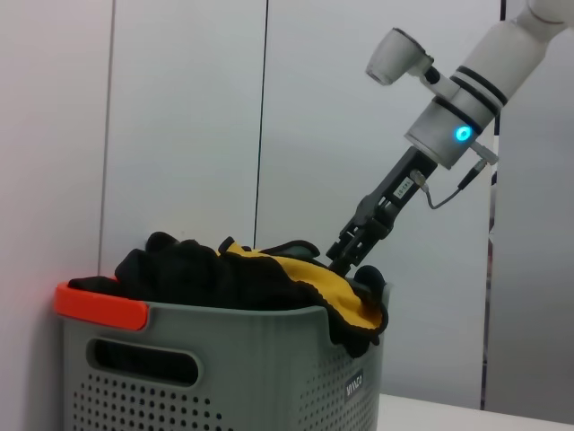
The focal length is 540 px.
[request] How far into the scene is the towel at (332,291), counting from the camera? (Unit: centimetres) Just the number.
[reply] 51.5
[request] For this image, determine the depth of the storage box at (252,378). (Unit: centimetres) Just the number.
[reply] 42.0
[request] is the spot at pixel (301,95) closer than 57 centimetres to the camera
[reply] No.
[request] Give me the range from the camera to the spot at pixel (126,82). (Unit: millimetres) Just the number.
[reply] 615
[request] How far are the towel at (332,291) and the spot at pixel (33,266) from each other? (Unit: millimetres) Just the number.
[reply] 274
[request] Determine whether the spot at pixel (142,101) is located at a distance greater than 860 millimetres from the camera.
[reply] No.
